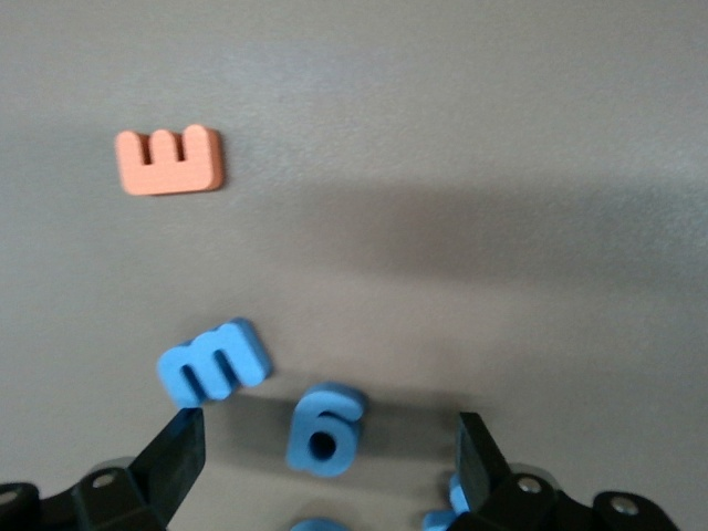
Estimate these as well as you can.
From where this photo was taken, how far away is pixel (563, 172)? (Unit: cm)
13.0 cm from the camera.
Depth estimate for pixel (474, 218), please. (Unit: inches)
Roughly 5.3 in from the viewpoint.
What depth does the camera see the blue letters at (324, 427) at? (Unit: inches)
Somewhere near 5.8 in.
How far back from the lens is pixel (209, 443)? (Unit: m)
About 0.164 m from the camera.
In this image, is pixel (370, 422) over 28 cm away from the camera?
No
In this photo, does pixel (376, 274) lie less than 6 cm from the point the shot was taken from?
No
